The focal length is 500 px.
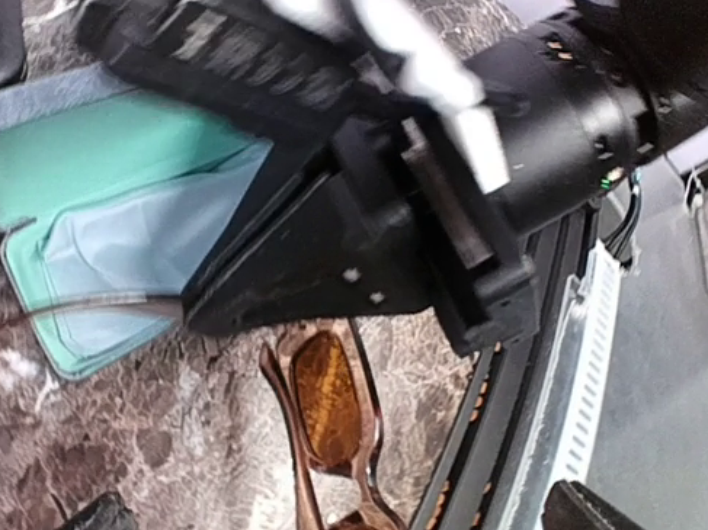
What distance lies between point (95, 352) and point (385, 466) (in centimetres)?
15.0

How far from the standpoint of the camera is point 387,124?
0.411 feet

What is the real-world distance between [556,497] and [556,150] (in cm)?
8.3

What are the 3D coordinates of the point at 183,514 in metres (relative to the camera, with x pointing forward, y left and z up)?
(0.182, 0.070, -0.104)

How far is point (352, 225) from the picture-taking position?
4.66 inches

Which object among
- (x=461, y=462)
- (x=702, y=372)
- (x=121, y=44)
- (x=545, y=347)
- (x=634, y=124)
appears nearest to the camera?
(x=121, y=44)

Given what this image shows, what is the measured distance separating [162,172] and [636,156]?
190 millimetres

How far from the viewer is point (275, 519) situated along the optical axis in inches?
7.90

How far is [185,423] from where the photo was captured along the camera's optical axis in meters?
0.198

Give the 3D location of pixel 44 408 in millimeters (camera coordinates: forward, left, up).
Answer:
(168, 124, -59)

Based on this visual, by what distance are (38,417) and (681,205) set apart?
75.2cm

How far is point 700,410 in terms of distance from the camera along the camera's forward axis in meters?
0.436

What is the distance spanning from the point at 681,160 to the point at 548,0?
32.6 centimetres

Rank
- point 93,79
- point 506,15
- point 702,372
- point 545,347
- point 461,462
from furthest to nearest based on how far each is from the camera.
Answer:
point 506,15 → point 702,372 → point 545,347 → point 461,462 → point 93,79

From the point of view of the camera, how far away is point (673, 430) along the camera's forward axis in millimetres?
392

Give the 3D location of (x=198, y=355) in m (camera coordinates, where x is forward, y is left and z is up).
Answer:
(0.212, 0.069, -0.040)

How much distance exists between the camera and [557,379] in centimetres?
32.4

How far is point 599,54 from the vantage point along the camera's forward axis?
116mm

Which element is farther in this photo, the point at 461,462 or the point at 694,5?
the point at 461,462

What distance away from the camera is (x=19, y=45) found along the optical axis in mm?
187

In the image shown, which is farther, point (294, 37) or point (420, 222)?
point (420, 222)

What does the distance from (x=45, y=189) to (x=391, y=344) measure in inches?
7.36

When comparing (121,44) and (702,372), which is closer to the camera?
(121,44)
